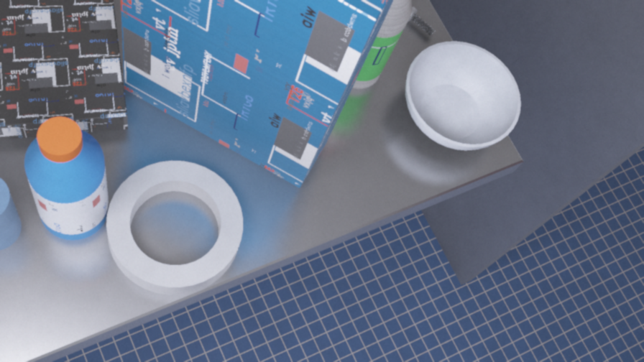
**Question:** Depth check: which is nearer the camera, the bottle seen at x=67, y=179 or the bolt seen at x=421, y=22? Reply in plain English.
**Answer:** That would be the bottle.

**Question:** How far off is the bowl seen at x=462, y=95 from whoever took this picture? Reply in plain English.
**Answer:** Roughly 82.7 centimetres.

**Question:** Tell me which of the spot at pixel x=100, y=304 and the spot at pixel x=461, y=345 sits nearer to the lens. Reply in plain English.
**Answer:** That's the spot at pixel x=100, y=304.

